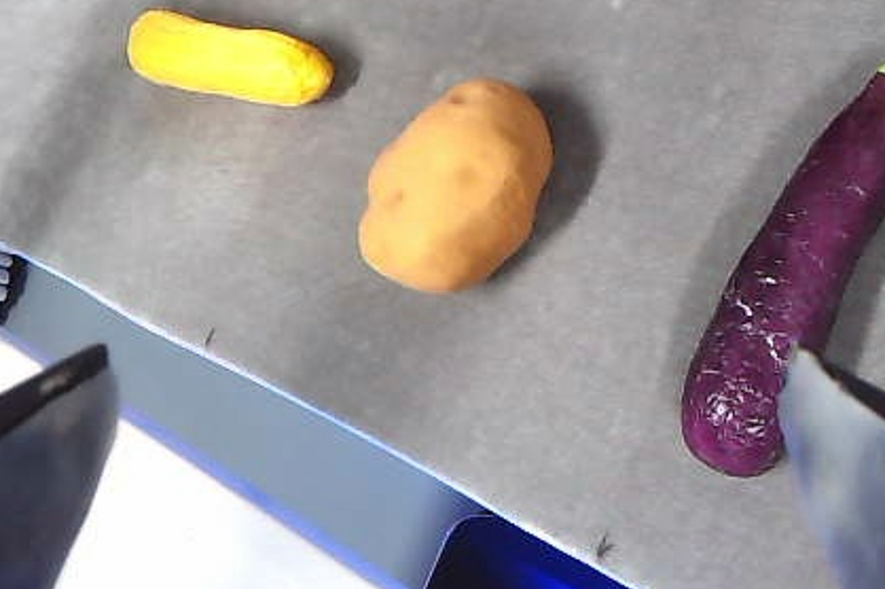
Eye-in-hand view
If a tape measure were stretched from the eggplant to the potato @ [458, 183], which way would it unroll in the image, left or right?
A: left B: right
A
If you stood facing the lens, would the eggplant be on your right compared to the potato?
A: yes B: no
B
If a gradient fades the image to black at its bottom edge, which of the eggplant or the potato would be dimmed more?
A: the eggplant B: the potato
A
